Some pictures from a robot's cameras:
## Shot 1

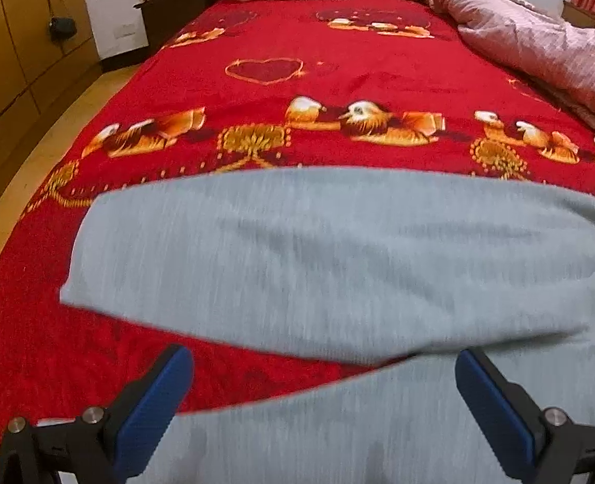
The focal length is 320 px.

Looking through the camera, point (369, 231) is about 0.247 metres away.
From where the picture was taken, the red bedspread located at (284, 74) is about 0.478 metres away.
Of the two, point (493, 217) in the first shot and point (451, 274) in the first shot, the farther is point (493, 217) in the first shot.
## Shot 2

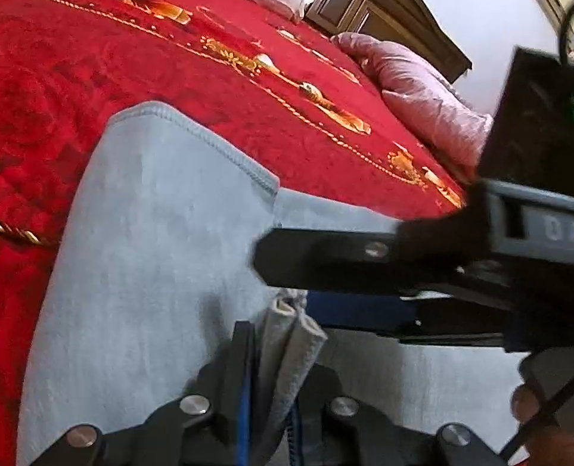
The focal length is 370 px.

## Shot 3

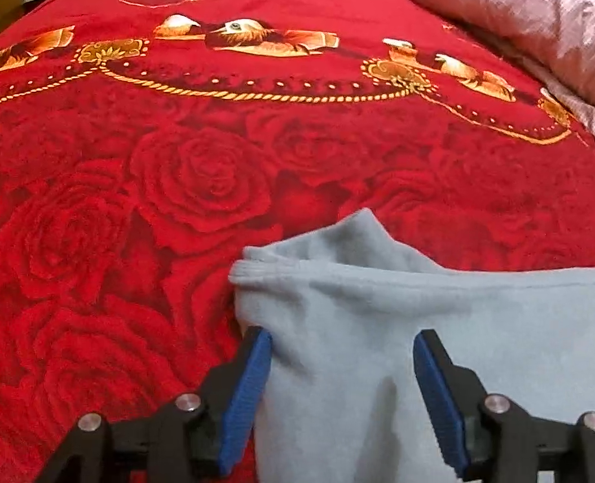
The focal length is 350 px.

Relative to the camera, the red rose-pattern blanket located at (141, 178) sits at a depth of 0.178 metres.
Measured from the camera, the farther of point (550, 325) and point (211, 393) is point (550, 325).
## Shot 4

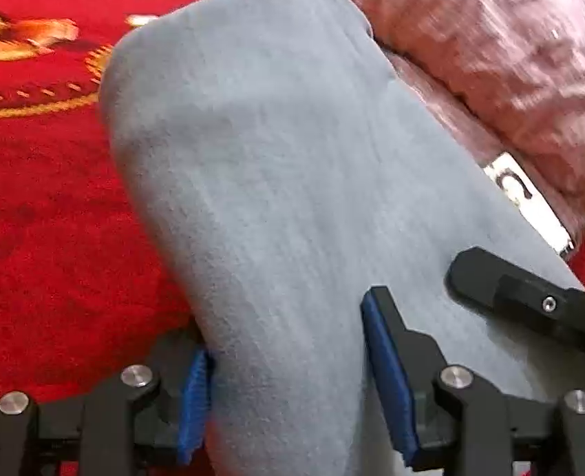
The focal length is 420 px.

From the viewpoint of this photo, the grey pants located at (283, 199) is 0.098 metres away.
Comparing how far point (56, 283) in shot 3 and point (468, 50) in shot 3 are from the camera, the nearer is point (56, 283) in shot 3.
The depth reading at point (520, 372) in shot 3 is 0.134 metres.
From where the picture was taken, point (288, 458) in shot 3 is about 0.110 metres away.
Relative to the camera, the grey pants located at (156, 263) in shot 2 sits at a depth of 0.118 metres.
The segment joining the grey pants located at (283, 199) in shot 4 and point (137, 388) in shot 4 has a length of 0.053 metres.
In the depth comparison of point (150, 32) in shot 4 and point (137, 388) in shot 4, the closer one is point (137, 388) in shot 4.
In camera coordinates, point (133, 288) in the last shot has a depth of 0.211 metres.
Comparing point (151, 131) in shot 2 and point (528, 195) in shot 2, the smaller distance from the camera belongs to point (528, 195) in shot 2.
